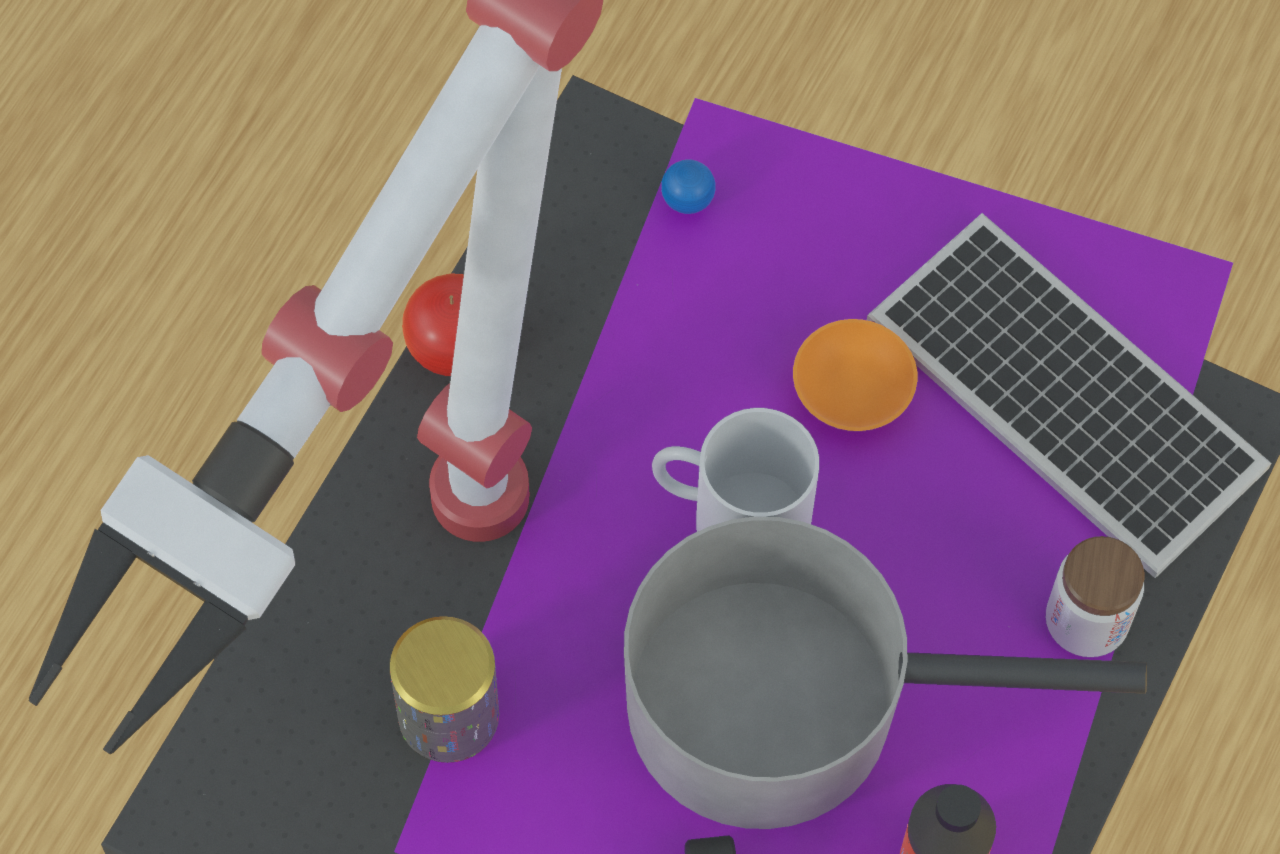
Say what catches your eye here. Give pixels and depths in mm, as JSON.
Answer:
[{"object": "pot", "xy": [788, 671], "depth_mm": 2363}, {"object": "can", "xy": [445, 689], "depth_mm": 2242}]

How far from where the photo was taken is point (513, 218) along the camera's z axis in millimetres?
2069

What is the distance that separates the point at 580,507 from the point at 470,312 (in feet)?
0.979

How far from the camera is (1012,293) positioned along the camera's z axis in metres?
2.484

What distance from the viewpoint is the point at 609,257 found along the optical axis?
8.246 feet

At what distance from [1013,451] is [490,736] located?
0.459 meters

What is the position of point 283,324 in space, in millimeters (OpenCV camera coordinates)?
(-223, -64, 2003)

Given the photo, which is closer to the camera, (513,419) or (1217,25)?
(513,419)

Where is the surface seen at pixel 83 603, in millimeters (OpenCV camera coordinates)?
(-344, 109, 1976)

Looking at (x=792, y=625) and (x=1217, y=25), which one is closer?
(x=792, y=625)

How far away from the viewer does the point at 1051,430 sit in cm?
243.6

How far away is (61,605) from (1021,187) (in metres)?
1.153

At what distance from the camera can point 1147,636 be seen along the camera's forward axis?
2382 mm

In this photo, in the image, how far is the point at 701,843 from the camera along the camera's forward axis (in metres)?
2.269

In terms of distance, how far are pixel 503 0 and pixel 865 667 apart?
0.678 metres

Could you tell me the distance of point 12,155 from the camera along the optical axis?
3589mm

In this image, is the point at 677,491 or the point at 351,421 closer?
the point at 677,491

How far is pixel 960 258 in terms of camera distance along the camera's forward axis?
249.7cm
